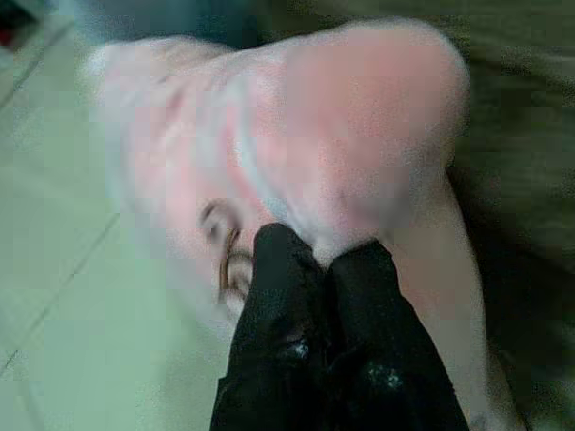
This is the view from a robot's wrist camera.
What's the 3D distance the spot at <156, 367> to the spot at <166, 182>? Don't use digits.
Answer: eighteen inches
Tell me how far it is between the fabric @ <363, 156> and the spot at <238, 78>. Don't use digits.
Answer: two inches
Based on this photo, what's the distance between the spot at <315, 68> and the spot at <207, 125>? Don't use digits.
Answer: two inches
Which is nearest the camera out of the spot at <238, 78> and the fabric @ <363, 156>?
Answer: the fabric @ <363, 156>
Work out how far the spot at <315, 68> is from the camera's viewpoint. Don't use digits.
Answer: three inches
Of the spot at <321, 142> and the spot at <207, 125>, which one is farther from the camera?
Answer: the spot at <207, 125>
